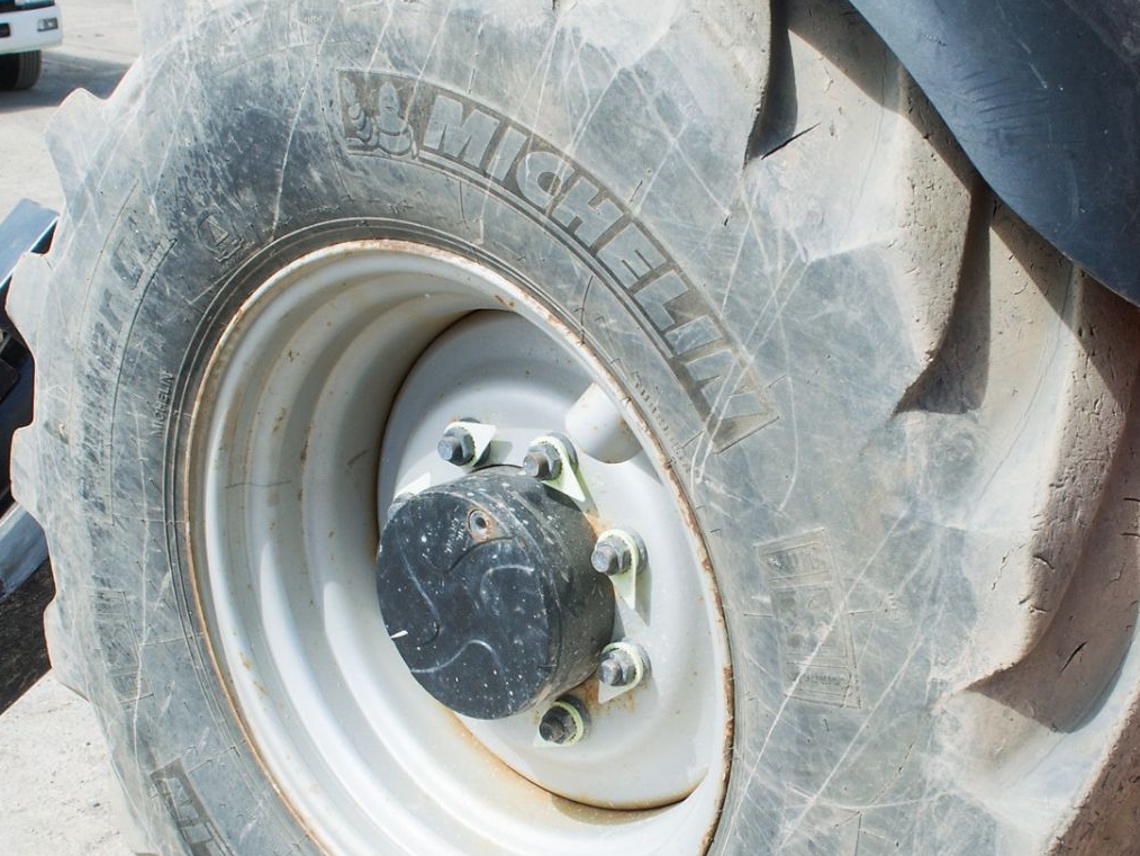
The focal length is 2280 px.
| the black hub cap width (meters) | 0.20 |
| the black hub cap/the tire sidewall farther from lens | black hub cap |
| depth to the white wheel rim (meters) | 2.24 |
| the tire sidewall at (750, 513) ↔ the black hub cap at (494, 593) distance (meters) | 0.35 |
